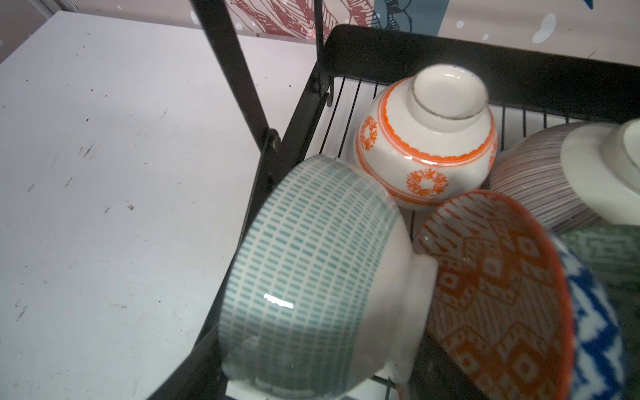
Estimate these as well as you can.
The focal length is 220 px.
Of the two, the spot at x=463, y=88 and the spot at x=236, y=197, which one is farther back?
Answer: the spot at x=236, y=197
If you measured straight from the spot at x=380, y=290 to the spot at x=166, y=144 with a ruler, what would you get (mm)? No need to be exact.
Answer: 276 millimeters
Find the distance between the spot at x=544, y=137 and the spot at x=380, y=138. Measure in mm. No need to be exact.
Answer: 117 millimeters
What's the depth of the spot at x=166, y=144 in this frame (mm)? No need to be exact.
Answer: 253 millimeters
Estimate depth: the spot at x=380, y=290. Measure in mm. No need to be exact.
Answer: 74 millimeters
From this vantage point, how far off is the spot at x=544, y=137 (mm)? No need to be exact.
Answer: 160 millimeters
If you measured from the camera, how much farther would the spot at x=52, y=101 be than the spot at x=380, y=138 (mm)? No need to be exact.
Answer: 129 millimeters
